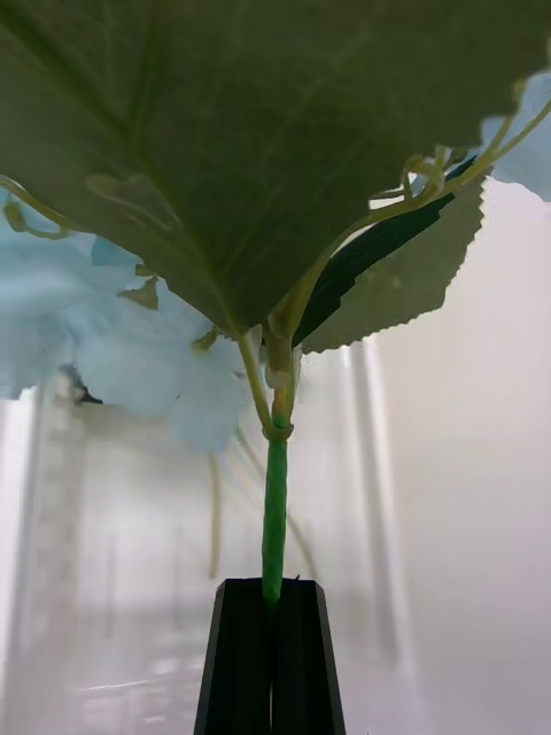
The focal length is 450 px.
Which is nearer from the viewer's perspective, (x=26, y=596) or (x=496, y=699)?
(x=26, y=596)

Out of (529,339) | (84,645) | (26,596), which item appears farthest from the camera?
(529,339)

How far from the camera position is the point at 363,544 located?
0.384m

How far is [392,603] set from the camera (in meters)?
0.380

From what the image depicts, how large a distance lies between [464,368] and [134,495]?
13.42 inches

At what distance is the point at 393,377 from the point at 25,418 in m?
0.321

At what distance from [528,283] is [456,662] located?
0.396 meters

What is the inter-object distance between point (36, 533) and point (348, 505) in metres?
0.242

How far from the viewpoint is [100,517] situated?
35.8 centimetres

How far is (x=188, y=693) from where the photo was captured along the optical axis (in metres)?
0.323

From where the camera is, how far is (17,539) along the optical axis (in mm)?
256

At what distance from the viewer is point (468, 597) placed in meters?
0.393

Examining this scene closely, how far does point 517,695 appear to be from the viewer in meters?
0.375

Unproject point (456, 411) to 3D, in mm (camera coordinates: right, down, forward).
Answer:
(182, 44, 446)

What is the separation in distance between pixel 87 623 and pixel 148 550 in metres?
0.065

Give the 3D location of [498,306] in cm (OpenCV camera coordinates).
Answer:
(24.9, -6.8, 49.4)

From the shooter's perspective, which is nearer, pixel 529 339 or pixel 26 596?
pixel 26 596

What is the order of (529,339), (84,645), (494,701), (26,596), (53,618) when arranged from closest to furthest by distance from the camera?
1. (26,596)
2. (53,618)
3. (84,645)
4. (494,701)
5. (529,339)

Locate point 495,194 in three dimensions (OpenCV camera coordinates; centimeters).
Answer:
(27.1, -21.1, 54.4)

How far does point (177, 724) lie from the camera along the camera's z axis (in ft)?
1.026

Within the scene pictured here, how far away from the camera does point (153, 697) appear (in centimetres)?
31.9

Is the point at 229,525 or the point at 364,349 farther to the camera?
the point at 364,349

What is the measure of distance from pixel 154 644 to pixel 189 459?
140mm
